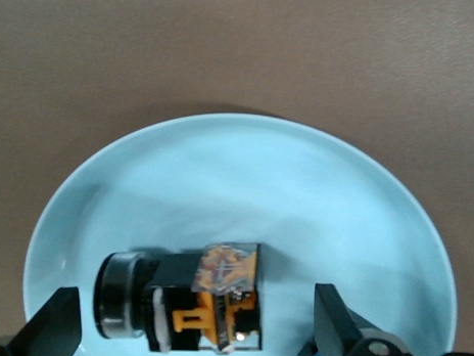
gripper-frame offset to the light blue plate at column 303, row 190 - Right 44 millimeters, up 42 millimeters, forward 7 millimeters.
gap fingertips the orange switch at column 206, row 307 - 18 millimeters.
